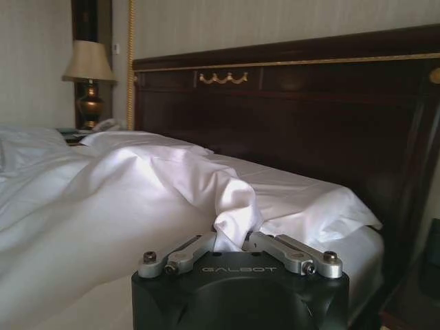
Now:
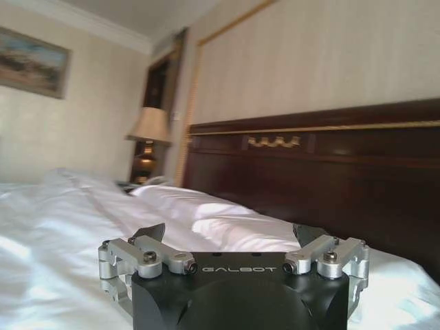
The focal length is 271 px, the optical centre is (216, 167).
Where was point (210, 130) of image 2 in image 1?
[157, 66]
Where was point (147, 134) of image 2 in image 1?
[86, 73]
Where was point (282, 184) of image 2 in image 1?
[235, 122]
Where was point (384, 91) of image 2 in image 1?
[329, 23]
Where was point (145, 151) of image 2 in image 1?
[88, 93]
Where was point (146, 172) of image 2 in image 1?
[94, 115]
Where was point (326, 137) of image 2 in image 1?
[274, 73]
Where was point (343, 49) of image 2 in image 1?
out of view
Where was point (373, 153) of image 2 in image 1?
[317, 89]
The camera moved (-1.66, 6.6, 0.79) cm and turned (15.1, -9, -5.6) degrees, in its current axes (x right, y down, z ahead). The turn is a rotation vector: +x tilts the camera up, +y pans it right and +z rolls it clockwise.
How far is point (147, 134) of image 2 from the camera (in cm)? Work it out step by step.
Same point in image 1: (86, 73)
Lens distortion: small
Without the rotation = (86, 73) rotated by (-15.1, 9, 5.6) degrees = (146, 142)
Disparity in y = 142 - 134 = 8 px, too small to triangulate
Estimated depth ≈ 236.1 cm
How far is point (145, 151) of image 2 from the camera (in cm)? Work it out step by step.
Same point in image 1: (88, 93)
Lens distortion: small
Without the rotation = (88, 93) rotated by (-15.1, 9, 5.6) degrees = (144, 159)
Disparity in y = 159 - 151 = 8 px, too small to triangulate
Estimated depth ≈ 247.9 cm
